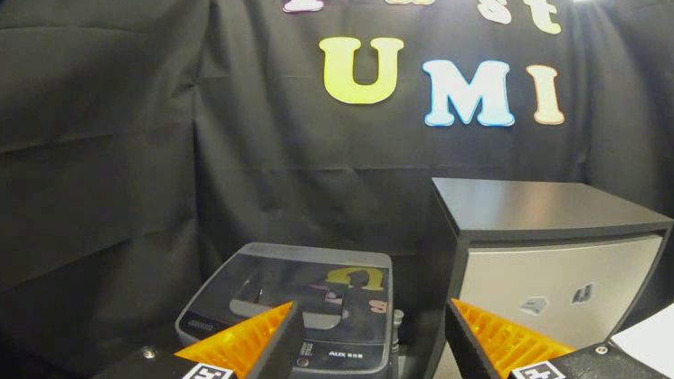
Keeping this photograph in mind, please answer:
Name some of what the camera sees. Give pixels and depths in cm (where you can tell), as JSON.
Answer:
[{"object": "washing machine", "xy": [310, 338]}, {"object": "taller cabinet", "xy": [555, 270], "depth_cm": 30.0}]

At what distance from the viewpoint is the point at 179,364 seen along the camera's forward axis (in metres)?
0.071

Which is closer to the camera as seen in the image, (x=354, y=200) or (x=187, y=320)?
(x=187, y=320)

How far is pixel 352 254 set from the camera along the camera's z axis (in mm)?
680

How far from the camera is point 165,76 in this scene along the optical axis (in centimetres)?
81.0

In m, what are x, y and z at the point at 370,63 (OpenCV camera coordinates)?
(0.116, -0.558, 1.048)

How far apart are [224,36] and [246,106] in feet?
1.105

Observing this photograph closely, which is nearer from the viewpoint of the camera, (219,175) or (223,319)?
(223,319)

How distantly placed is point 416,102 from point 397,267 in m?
0.734

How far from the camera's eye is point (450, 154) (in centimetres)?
105.0

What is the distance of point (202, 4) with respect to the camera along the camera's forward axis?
2.801 feet

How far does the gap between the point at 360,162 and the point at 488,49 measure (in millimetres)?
765

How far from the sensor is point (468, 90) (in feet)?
3.306

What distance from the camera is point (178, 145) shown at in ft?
2.990

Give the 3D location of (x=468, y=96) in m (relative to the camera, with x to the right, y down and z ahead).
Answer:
(0.497, -0.416, 1.011)

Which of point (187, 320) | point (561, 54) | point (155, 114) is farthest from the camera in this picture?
point (561, 54)

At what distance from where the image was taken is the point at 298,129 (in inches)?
42.05

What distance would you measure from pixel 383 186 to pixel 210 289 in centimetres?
75.1
